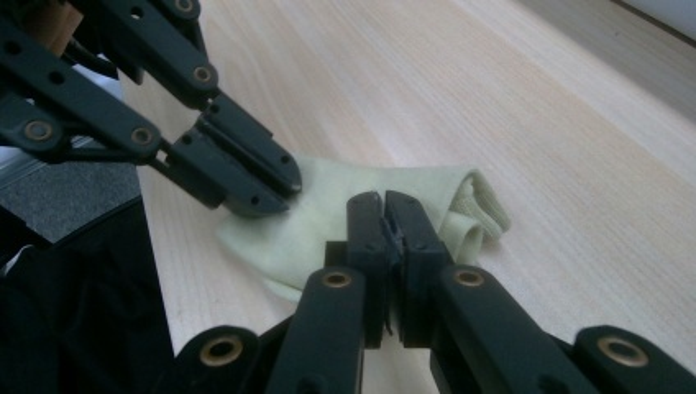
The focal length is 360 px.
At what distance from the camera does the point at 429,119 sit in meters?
0.162

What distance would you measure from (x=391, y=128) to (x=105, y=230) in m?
0.373

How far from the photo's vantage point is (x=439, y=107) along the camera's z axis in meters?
0.163

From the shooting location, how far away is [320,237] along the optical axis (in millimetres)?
102

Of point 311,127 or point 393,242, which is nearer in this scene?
point 393,242

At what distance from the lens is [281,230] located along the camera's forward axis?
0.356ft

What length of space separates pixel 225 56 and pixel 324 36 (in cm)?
6.1

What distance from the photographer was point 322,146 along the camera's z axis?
166mm

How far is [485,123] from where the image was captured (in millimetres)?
154

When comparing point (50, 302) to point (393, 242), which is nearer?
point (393, 242)

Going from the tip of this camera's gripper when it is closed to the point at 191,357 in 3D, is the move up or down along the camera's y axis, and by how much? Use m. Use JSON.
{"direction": "down", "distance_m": 0.017}

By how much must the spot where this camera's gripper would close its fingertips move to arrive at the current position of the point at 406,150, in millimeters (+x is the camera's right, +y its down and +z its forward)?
(17, -27, 44)

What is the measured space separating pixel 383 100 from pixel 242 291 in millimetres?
107

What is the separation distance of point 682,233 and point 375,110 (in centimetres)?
12.3

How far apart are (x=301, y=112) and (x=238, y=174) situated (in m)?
0.073

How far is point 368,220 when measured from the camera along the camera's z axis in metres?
0.081

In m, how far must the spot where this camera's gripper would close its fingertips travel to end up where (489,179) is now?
0.058

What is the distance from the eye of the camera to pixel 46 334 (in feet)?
0.701

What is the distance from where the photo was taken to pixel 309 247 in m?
0.102

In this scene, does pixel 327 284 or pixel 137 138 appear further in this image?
pixel 137 138

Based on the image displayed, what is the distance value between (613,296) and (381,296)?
8.9 cm

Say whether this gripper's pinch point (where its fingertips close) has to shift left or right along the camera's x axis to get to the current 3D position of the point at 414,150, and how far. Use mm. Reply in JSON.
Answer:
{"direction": "right", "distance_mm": 20}

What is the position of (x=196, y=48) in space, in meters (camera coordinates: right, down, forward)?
(-0.050, -0.049, 0.118)

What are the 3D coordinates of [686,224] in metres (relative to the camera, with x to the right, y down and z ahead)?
(0.114, 0.009, 0.119)

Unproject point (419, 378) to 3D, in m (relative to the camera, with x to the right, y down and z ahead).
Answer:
(0.023, 0.058, 0.113)

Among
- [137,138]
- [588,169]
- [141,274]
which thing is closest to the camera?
[137,138]

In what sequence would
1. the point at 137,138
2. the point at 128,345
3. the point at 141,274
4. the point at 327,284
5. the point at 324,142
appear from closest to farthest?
the point at 327,284
the point at 137,138
the point at 324,142
the point at 128,345
the point at 141,274
